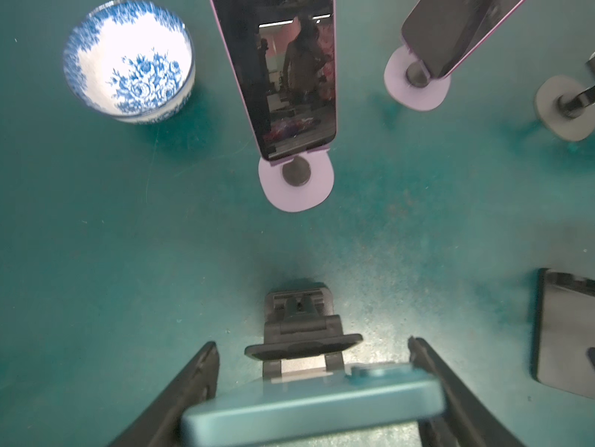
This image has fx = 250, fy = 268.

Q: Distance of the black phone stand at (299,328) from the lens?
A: Approx. 15.7 cm
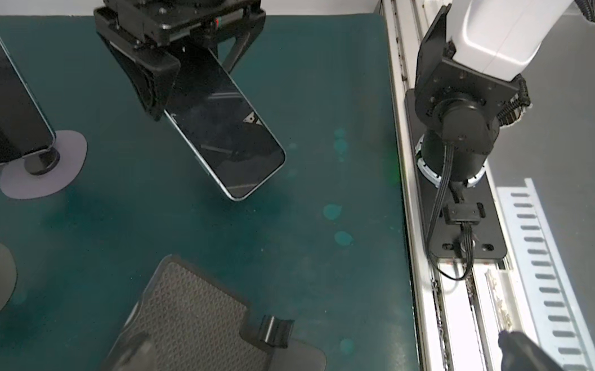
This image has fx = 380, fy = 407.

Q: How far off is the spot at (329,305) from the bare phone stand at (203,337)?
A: Approx. 12.8 cm
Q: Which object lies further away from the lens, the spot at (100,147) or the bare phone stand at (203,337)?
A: The spot at (100,147)
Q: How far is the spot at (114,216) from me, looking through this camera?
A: Approx. 38.9 cm
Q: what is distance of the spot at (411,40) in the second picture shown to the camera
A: Approx. 49.2 cm
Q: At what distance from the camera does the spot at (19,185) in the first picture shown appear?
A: Approx. 27.5 cm
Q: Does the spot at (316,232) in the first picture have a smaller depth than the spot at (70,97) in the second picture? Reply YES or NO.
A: YES
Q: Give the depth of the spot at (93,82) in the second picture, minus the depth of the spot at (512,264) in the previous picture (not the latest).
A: 21.5 cm
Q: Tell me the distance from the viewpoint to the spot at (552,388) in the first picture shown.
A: Approx. 25.5 cm
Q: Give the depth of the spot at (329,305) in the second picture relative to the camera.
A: Approx. 32.8 cm
